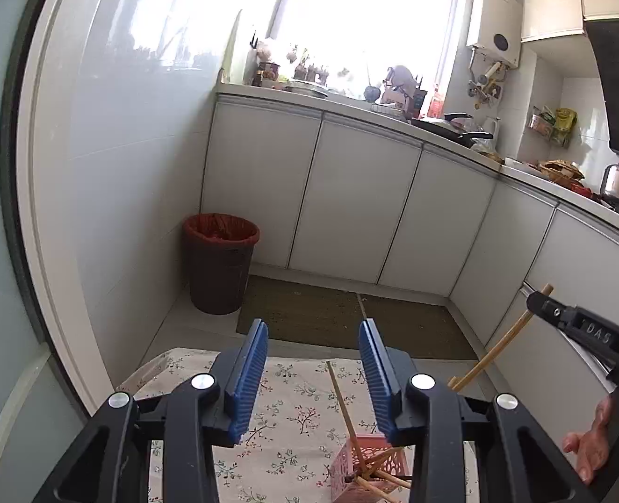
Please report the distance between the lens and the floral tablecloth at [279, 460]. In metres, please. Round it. about 0.34 m
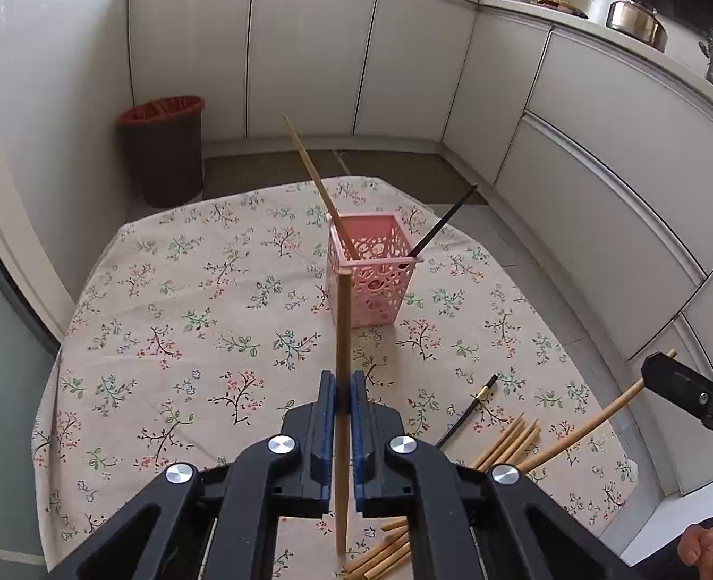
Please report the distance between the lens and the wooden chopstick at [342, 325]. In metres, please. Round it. about 0.12 m
